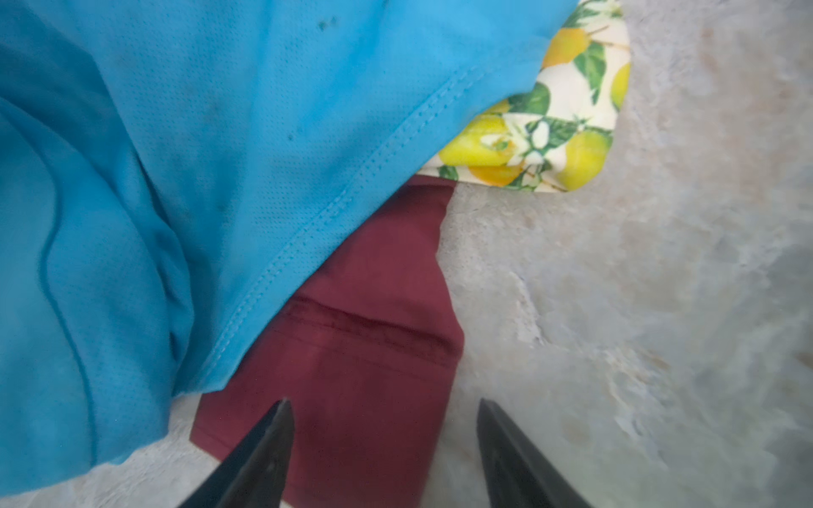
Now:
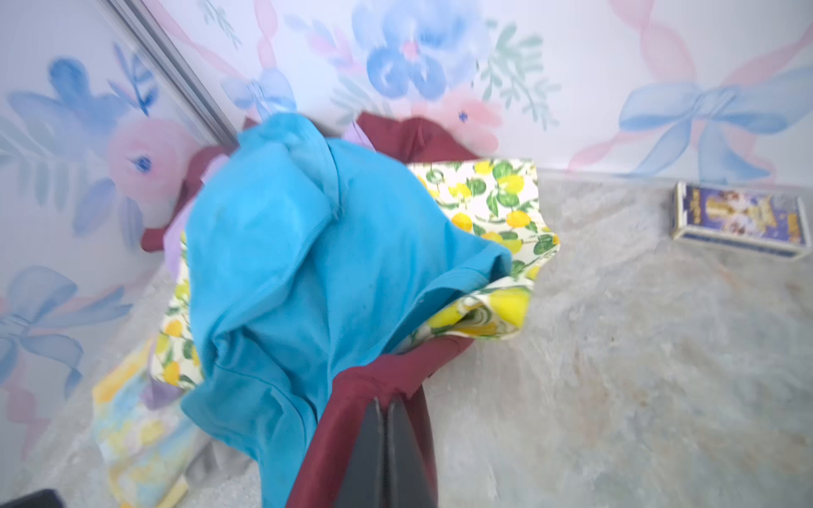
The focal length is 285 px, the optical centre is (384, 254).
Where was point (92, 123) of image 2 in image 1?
out of view
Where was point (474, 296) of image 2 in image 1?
moved
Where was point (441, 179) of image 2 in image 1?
out of view
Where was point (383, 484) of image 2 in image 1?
on the gripper
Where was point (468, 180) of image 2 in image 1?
out of view
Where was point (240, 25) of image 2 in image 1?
out of view
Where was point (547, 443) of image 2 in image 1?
[651, 217]
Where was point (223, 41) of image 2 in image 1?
out of view
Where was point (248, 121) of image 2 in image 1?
out of view
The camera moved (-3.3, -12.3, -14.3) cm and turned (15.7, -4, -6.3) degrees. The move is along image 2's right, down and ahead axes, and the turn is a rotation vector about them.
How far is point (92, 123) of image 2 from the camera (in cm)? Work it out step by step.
In image 1: out of view, so can't triangulate
Depth by eye ≈ 39.4 cm
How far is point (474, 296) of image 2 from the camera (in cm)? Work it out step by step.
In image 1: it moved, so can't triangulate
Depth by eye ≈ 14.9 cm
